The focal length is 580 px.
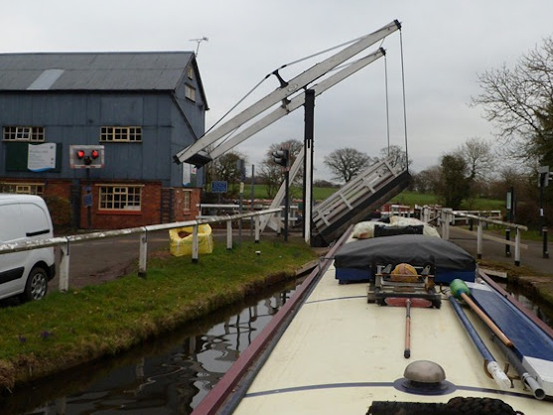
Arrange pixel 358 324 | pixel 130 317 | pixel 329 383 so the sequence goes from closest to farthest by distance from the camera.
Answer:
1. pixel 329 383
2. pixel 358 324
3. pixel 130 317

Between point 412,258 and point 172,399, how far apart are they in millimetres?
2686

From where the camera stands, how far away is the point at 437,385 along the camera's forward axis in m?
3.12

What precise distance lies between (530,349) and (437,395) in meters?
0.93

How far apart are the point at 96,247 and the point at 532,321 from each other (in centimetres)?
1235

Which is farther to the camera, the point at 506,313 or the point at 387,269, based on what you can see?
the point at 387,269

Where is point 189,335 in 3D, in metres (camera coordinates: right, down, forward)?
(-1.20, 1.77, 8.20)

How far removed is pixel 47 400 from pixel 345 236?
9679 millimetres

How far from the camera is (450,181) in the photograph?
1410 inches

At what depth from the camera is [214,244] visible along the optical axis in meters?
15.2

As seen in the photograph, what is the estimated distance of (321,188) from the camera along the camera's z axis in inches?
2553

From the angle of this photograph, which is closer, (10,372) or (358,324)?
(358,324)

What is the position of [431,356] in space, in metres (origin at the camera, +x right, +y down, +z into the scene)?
(1.03, 0.99, 3.84)

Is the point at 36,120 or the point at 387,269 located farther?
the point at 36,120

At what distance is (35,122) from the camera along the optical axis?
25194mm

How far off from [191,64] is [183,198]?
20.7 feet

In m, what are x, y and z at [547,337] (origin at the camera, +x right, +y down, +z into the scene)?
(2.10, 1.00, 4.41)

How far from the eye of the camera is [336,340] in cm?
433

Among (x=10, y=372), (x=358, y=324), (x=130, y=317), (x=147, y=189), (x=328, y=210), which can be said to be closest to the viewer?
(x=358, y=324)

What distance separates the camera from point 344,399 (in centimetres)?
312

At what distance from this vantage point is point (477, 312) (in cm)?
453

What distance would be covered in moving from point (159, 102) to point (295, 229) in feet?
28.0

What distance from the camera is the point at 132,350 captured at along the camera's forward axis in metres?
7.30
